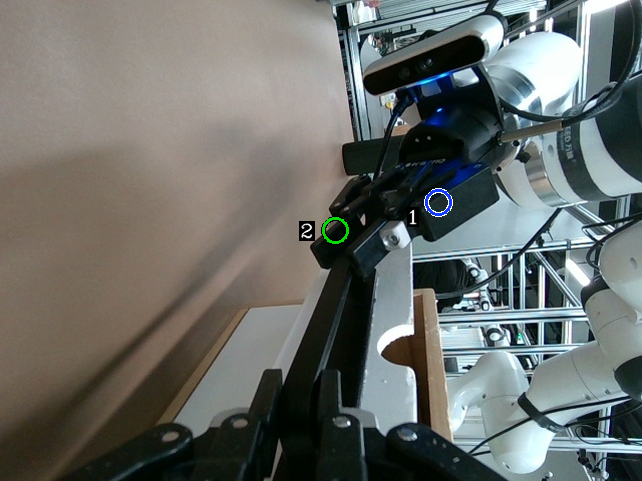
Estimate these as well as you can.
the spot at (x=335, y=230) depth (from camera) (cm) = 28.0
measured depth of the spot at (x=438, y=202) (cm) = 25.2
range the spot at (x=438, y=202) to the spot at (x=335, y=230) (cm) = 7.4
